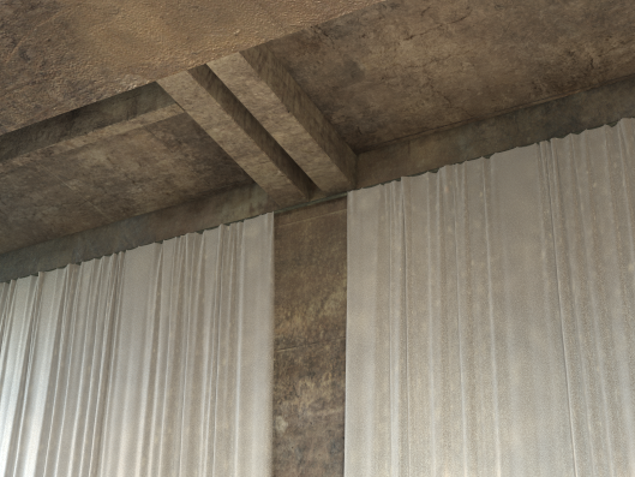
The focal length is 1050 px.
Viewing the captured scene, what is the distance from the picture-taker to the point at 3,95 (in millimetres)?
4261

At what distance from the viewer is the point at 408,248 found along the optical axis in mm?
12875

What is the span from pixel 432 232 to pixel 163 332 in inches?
154

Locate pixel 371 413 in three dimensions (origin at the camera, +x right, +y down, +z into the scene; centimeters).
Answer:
(62, 201, 1206)

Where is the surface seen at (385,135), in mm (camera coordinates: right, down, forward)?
(874, -1326, 13831)

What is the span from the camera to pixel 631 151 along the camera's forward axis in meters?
12.2

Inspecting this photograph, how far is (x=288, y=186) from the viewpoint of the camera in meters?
13.9

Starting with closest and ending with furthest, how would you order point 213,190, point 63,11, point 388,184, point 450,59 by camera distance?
point 63,11, point 450,59, point 388,184, point 213,190

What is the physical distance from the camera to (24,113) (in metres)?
4.36

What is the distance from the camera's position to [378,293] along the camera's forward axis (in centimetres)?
1279

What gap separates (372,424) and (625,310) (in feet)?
9.86

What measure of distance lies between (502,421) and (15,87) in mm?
8183

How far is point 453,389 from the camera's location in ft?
38.7

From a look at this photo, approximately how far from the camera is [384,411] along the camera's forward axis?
1207cm

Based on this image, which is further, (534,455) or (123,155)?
(123,155)

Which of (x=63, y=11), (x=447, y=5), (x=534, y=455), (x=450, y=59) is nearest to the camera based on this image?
(x=63, y=11)

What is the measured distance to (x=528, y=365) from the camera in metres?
11.5

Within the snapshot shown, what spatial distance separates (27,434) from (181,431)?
2.68 meters

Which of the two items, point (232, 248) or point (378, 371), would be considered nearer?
point (378, 371)

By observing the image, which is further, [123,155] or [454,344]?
[123,155]

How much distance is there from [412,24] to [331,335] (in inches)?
150

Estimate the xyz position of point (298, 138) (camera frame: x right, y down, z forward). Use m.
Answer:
(-0.24, -1.21, 12.98)

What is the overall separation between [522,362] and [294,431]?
9.48ft
